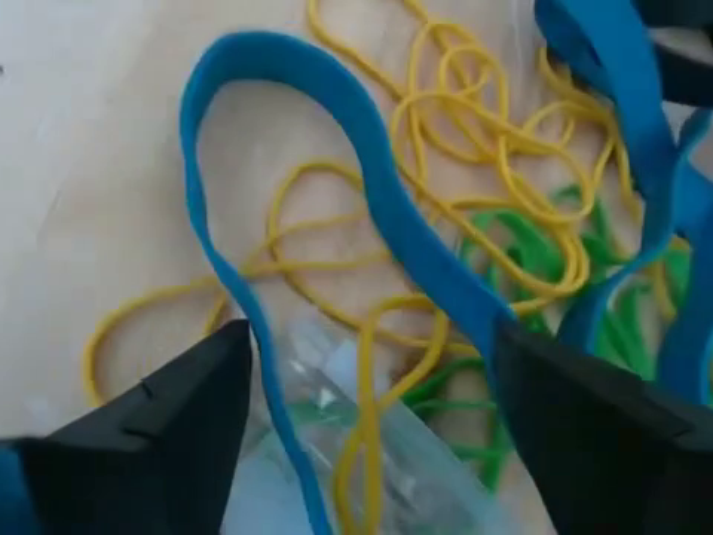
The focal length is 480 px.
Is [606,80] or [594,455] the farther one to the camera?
[606,80]

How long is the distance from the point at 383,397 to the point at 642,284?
0.311 feet

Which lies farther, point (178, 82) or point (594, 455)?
point (178, 82)

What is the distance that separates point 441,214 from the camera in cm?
13.8

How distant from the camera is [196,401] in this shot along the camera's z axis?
0.225 feet

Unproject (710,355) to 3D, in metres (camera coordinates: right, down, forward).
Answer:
(0.099, 0.025, 0.139)

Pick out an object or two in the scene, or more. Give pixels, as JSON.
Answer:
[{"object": "long blue band", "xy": [389, 198]}]

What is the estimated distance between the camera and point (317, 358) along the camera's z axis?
0.377ft

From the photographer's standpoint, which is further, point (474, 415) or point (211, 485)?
point (474, 415)

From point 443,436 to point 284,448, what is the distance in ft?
0.13

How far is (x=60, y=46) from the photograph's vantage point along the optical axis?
0.11m

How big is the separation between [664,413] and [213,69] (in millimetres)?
118

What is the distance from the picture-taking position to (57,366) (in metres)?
0.10

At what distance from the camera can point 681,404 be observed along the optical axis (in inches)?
2.84

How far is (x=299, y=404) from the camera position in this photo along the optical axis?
0.11m

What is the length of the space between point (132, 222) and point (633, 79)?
151 millimetres

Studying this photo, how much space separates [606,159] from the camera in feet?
0.55

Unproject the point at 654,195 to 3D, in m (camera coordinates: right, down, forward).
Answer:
(0.097, -0.024, 0.163)
